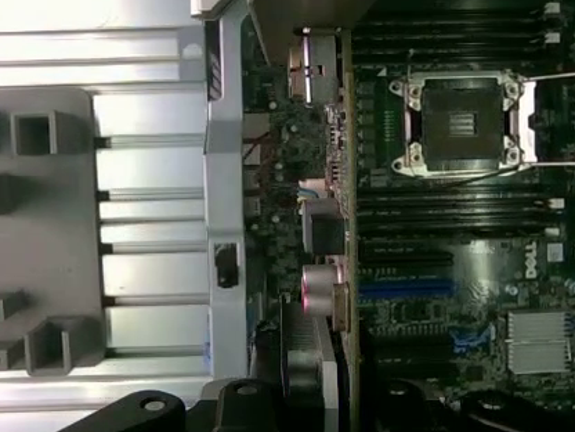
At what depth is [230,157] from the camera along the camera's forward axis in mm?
237

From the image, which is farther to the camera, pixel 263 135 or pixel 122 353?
pixel 122 353

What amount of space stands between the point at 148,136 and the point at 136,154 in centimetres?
1.6

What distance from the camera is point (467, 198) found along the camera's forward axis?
15.31 inches

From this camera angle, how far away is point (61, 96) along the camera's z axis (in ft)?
1.296

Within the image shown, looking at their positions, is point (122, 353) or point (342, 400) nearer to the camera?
point (342, 400)

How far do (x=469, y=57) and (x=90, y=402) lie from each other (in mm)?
380

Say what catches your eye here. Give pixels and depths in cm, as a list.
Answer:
- empty processor socket (460, 125): 38.3 cm

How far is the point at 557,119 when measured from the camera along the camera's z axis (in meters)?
0.385

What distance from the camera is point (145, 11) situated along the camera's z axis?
392 millimetres

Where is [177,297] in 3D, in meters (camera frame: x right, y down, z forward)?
(-0.083, 0.060, 0.415)

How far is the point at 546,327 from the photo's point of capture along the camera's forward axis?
1.293 ft

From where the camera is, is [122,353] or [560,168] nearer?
[560,168]

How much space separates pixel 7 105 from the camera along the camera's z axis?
1.296 ft

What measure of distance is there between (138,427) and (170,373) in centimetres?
34.3

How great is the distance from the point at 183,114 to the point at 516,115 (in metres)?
0.239

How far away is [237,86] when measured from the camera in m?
0.249

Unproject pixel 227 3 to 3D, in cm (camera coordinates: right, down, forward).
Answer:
(-2.7, -9.6, 24.1)
